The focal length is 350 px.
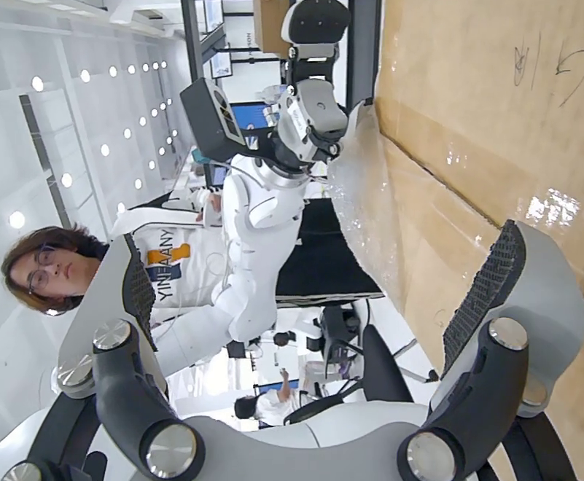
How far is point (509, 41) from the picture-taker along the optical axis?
12.8 cm

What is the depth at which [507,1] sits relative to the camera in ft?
0.41

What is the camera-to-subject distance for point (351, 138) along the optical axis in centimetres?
28.9

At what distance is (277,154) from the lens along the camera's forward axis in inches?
14.54

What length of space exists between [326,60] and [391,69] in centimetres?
11.0

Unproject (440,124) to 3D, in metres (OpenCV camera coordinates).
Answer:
(0.081, -0.065, 0.186)

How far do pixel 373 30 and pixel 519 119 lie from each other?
143.0cm

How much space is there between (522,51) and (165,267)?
0.93 meters

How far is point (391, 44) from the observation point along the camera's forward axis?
0.721 ft

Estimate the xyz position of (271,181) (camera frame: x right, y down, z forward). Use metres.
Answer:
(-0.029, -0.067, 0.399)

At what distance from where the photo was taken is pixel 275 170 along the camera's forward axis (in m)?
0.38

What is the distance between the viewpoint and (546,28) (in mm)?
111

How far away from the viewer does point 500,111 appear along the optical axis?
5.59 inches

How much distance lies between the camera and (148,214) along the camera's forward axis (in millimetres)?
927

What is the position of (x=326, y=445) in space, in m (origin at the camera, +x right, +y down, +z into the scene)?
(0.041, 0.263, 0.457)
